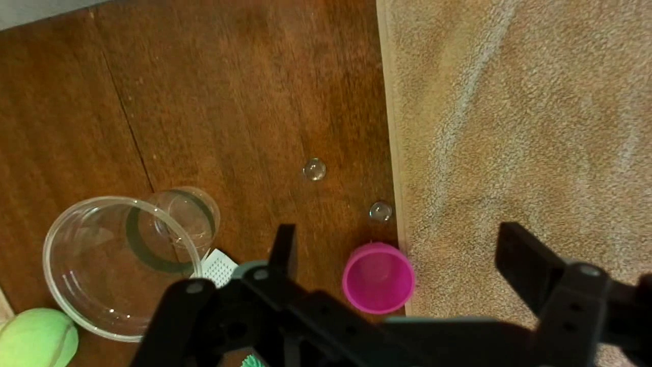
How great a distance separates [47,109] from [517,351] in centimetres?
37.2

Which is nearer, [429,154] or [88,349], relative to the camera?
[429,154]

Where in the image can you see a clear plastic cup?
(117, 270)

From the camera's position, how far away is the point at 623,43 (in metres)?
0.281

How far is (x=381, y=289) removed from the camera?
332mm

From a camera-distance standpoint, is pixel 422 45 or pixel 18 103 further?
pixel 18 103

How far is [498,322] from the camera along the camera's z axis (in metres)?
0.096

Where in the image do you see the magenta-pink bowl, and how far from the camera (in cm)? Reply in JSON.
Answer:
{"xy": [379, 283], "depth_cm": 33.7}

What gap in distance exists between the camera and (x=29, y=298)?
35.4 centimetres

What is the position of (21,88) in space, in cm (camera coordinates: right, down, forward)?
(-25.3, -8.0, 30.7)

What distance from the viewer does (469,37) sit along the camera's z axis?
0.283 m

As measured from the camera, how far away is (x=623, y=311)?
11.1cm

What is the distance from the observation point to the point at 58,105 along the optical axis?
0.310 metres

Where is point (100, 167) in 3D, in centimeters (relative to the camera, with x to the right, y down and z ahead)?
(-19.7, -1.6, 32.3)

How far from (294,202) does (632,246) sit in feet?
0.975

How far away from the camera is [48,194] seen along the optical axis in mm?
330

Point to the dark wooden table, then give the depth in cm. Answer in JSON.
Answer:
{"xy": [245, 116], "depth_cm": 30.8}

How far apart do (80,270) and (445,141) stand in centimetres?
28.0

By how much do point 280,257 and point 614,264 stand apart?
33.9 cm

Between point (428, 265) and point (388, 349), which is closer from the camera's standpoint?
point (388, 349)
